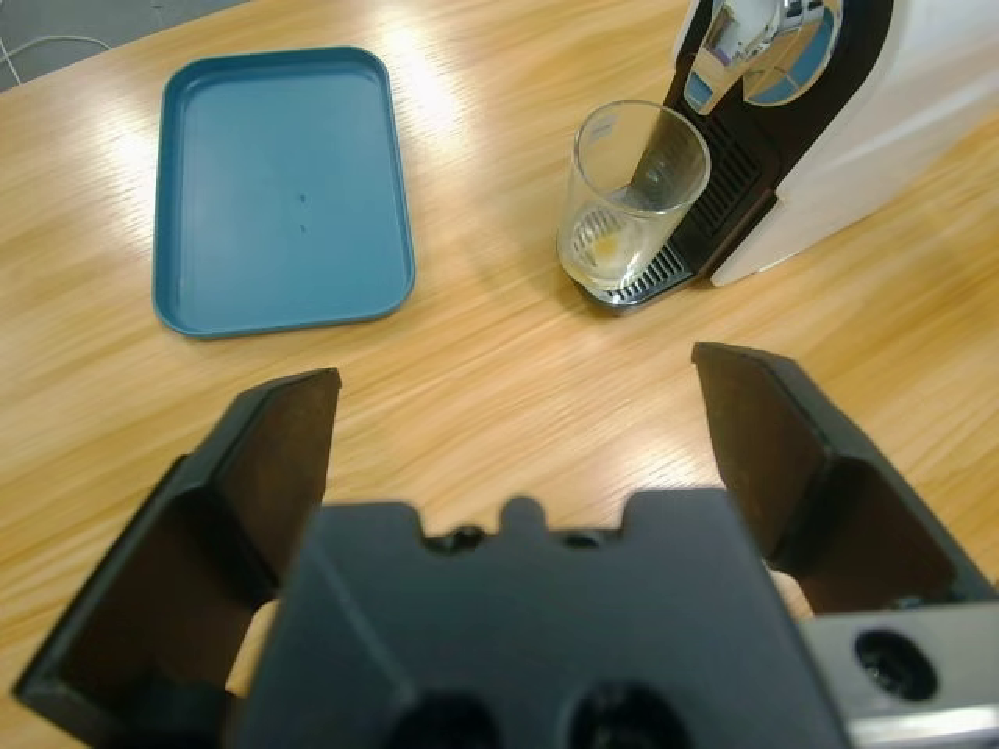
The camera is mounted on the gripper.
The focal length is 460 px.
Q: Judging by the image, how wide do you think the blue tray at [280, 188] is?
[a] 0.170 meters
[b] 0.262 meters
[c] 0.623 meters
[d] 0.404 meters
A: a
